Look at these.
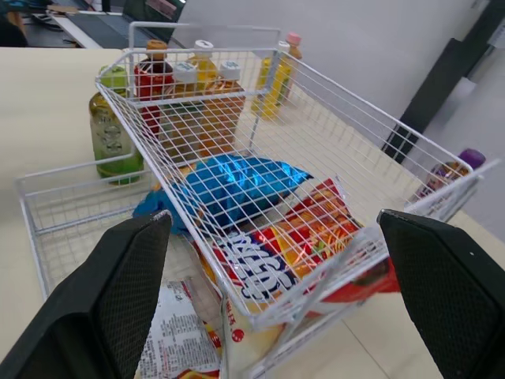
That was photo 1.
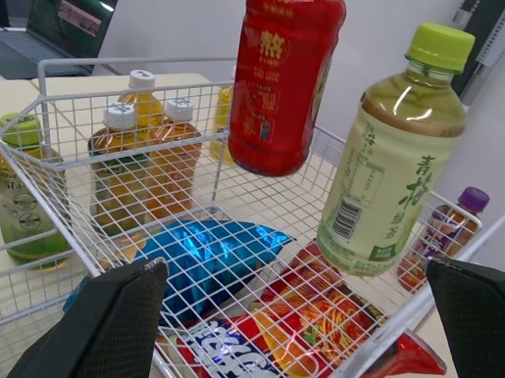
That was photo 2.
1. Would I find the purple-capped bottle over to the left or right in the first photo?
Right
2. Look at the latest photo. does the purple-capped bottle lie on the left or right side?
Right
